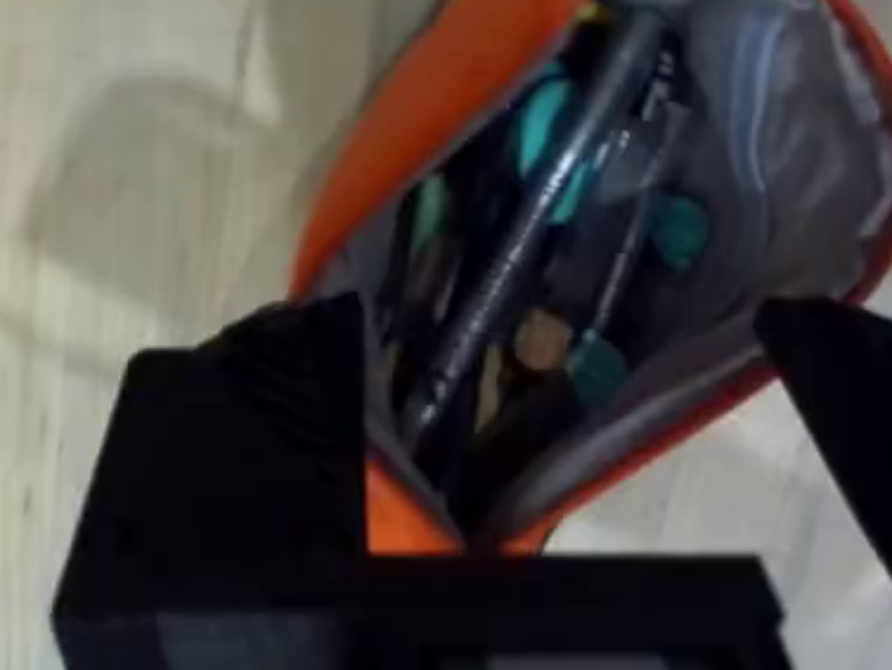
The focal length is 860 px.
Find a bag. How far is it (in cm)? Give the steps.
Location: (765, 185)
Edge pixels: (429, 25), (714, 417)
Size in pixels = sqrt((714 - 429)^2 + (417 - 25)^2) = 485 px
Real size: about 12.9 cm
Distance = focal length * real size / size in pixels = 860 * 12.9 / 485 = 22.9 cm
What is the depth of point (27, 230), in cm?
27.6
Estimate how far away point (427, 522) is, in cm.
22.4
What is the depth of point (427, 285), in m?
0.264
